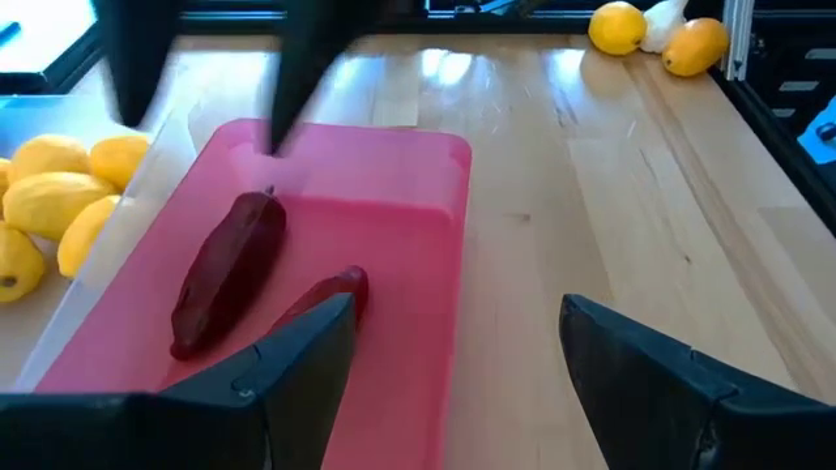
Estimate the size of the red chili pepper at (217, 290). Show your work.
Real span ≈ 12.1 cm
Edges: (178, 358), (272, 197)
Apparent span = √((272 − 178)² + (358 − 197)²) = 186 px
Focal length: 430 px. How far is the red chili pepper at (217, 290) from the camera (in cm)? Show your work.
Depth = focal length × real span / apparent span = 430 × 12.1 / 186 = 28.0 cm
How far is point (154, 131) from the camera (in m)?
0.36
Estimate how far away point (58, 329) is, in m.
0.27
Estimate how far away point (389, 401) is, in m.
0.25
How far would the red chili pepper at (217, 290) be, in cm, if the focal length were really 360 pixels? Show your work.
Depth = focal length × real span / apparent span = 360 × 12.1 / 186 = 23.4 cm
